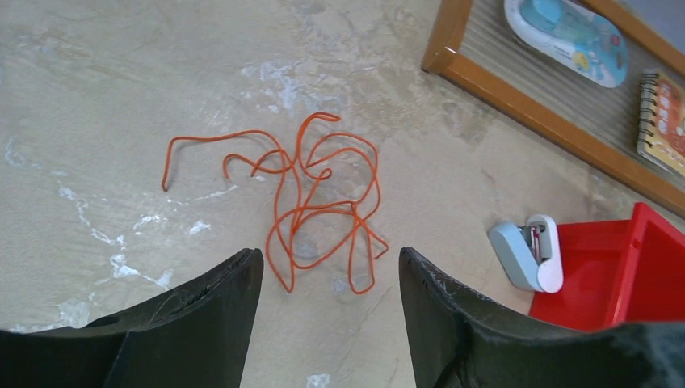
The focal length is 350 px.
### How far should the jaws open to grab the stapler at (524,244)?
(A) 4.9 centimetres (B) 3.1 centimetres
A

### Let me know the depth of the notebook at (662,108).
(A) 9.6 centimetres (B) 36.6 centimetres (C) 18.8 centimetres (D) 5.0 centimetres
B

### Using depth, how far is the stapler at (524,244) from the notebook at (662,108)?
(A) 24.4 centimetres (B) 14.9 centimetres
A

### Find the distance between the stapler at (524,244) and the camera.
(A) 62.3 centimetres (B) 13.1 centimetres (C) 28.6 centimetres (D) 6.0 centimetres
C

